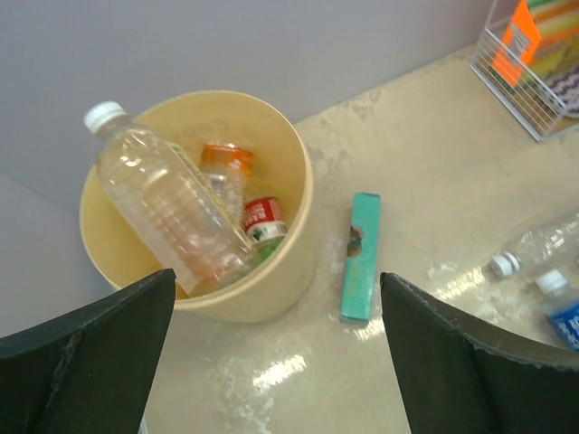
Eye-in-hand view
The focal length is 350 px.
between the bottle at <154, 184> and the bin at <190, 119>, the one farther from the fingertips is the bin.
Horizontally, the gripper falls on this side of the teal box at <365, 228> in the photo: left
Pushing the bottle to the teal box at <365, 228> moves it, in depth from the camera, farther
